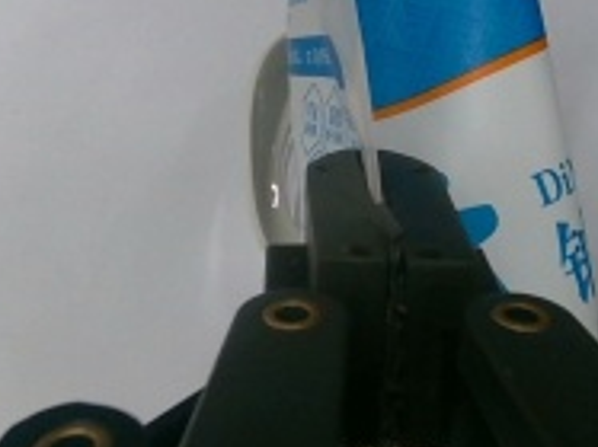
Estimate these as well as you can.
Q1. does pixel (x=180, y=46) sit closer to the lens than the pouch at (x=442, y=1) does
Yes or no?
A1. no

